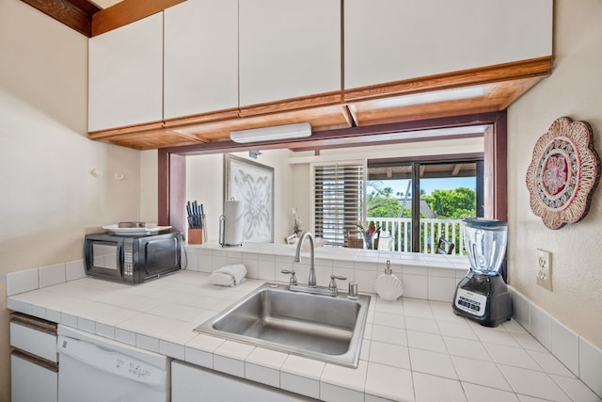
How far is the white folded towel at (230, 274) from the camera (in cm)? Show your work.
Edge pixels: (209, 279), (247, 273)
Actual size: about 21.6 cm
Size in pixels = sqrt((247 - 209)^2 + (279 - 273)^2) = 38 px
Focal length: about 240 px
Depth = focal length * actual size / size in pixels = 240 * 21.6 / 38 = 136.4 cm
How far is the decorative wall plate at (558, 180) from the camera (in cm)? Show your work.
Edge pixels: (582, 120), (549, 229)
Actual size: about 32.7 cm
Size in pixels = sqrt((582 - 549)^2 + (229 - 120)^2) = 114 px
Depth = focal length * actual size / size in pixels = 240 * 32.7 / 114 = 68.8 cm
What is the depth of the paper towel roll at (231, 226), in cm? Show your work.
Edge pixels: (233, 200), (232, 245)
Actual size: about 31.0 cm
Size in pixels = sqrt((233 - 232)^2 + (245 - 200)^2) = 45 px
Depth = focal length * actual size / size in pixels = 240 * 31.0 / 45 = 165.3 cm
